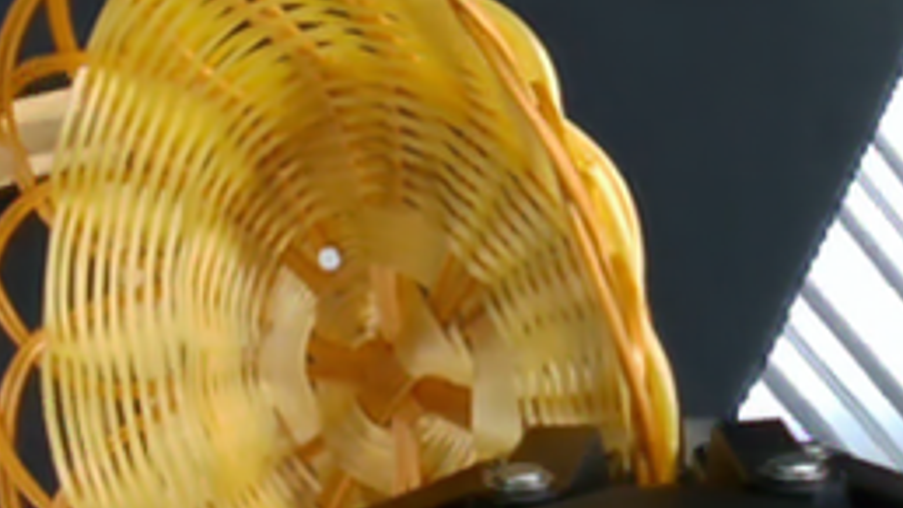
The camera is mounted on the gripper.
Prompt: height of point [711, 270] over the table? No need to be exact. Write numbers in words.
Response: zero centimetres

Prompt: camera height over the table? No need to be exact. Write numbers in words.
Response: forty-four centimetres

